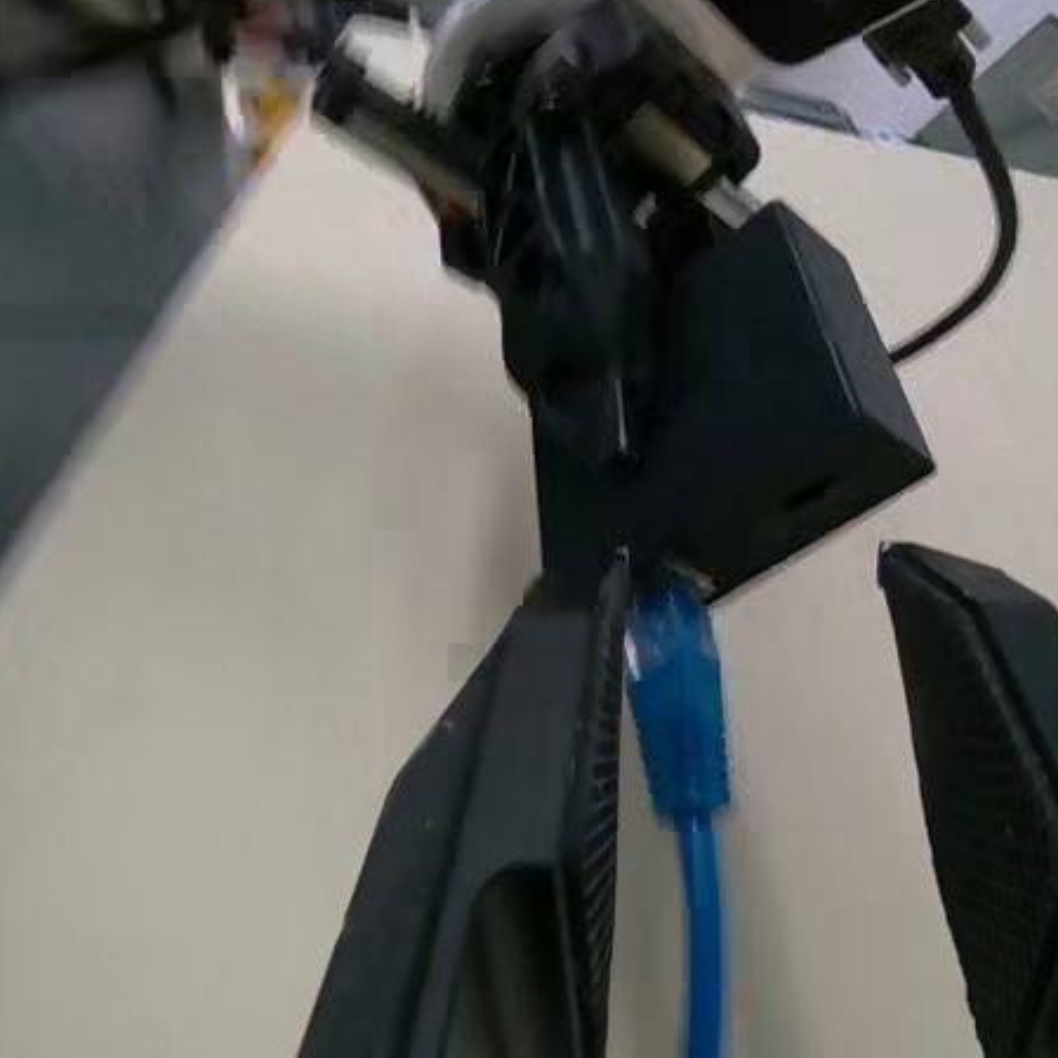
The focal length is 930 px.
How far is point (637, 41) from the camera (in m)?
0.157
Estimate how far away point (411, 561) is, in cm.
27.6
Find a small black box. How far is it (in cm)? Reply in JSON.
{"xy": [781, 432], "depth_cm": 12.8}
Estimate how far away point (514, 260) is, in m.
0.154
